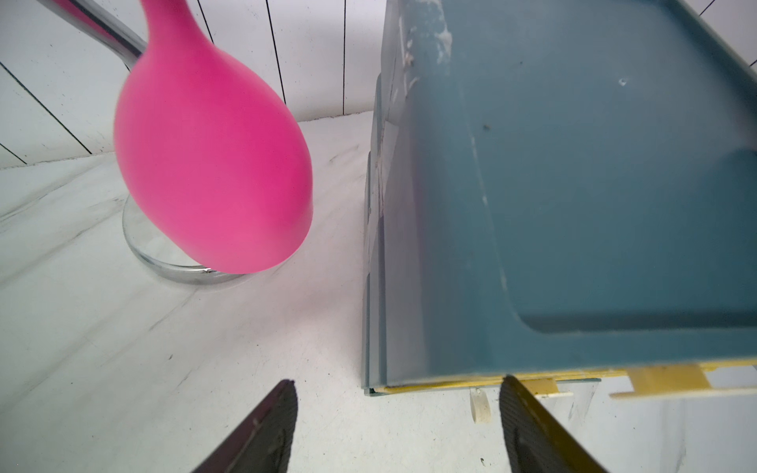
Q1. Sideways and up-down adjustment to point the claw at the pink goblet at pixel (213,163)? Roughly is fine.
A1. left: 6cm; up: 7cm

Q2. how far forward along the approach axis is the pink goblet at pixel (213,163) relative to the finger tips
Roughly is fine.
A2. 3cm

